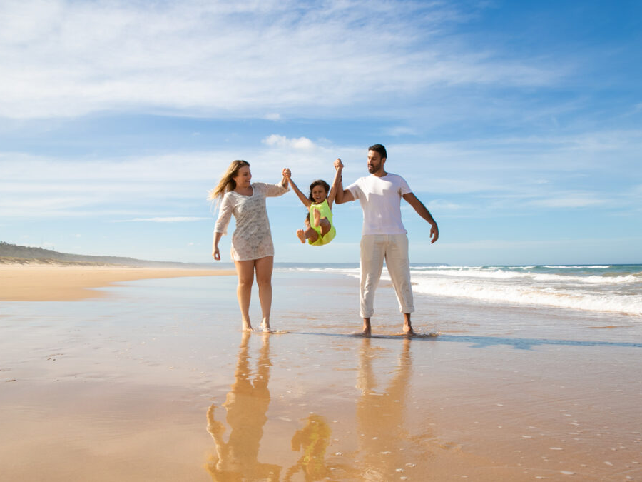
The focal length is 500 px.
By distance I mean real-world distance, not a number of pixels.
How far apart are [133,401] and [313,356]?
5.48 ft

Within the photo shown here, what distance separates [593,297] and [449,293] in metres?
3.76

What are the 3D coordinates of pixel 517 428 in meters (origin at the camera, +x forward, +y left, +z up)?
(2.40, -0.94, -0.89)

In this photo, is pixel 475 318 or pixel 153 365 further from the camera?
pixel 475 318

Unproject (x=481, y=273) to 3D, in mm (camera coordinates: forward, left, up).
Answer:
(35075, -11214, -2239)

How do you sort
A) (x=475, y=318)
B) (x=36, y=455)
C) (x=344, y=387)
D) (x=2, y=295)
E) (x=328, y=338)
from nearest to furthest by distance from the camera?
(x=36, y=455) → (x=344, y=387) → (x=328, y=338) → (x=475, y=318) → (x=2, y=295)

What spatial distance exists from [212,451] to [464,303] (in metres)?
8.16

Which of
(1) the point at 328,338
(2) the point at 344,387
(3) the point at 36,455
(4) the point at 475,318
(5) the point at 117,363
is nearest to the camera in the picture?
(3) the point at 36,455

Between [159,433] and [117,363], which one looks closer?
[159,433]

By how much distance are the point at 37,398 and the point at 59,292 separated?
8.35m

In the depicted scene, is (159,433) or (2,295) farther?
(2,295)

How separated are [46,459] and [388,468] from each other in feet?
4.39

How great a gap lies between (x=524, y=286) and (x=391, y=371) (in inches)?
462

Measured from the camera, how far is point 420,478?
1.87 metres

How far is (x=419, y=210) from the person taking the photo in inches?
215

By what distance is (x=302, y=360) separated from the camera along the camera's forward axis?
13.0 feet

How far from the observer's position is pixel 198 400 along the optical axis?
2819mm

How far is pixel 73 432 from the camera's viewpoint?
89.8 inches

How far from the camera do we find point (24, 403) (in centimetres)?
270

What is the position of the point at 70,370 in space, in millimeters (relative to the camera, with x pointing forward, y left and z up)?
(3469, 1720, -887)

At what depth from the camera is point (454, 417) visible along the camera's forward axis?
2552 millimetres

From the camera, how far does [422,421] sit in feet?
8.16

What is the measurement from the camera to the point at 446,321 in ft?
22.0
